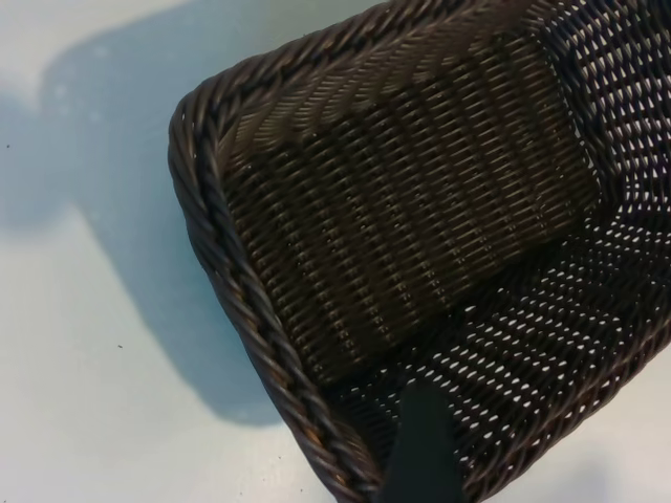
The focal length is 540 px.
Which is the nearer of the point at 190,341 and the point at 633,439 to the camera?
the point at 190,341

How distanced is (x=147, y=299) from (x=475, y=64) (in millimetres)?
130

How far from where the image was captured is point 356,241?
177 mm

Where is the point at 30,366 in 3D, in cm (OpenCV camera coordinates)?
(-8.7, 3.6, 15.2)

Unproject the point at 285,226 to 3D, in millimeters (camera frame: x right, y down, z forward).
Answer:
(-18, -3, 171)

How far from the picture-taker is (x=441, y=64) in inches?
6.97

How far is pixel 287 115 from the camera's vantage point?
6.06 inches

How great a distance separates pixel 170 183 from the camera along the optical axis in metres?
0.168

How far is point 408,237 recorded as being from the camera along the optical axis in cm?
18.2

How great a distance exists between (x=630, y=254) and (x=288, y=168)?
0.118 meters

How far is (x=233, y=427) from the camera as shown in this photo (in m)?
0.176

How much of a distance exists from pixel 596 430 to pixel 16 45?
9.80 inches

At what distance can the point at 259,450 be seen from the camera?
18.0 cm

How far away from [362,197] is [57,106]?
0.306 feet

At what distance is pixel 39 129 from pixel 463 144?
13.0cm

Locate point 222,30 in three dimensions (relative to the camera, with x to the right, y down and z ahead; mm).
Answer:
(-38, -66, 175)

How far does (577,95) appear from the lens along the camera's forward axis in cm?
19.1

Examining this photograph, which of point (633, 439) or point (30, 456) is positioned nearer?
point (30, 456)

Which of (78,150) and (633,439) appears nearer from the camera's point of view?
(78,150)

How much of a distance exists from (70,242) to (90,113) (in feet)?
0.124

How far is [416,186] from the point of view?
182mm
